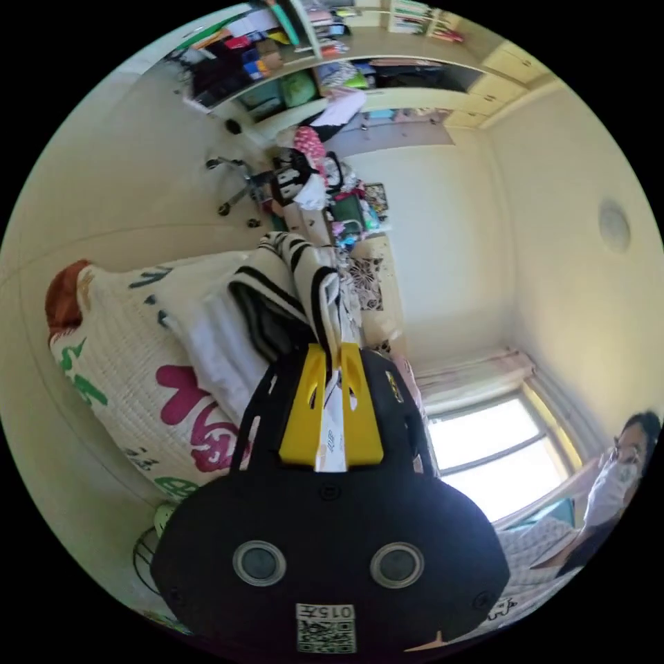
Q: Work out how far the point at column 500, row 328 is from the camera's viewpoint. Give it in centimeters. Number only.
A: 230.3
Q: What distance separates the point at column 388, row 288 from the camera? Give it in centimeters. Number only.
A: 227.4
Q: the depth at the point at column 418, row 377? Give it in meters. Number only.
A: 2.428
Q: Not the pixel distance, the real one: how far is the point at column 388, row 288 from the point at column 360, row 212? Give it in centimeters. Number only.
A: 95.3
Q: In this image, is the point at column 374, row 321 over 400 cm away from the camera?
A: Nope.
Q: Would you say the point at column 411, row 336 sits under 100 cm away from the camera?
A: Nope.
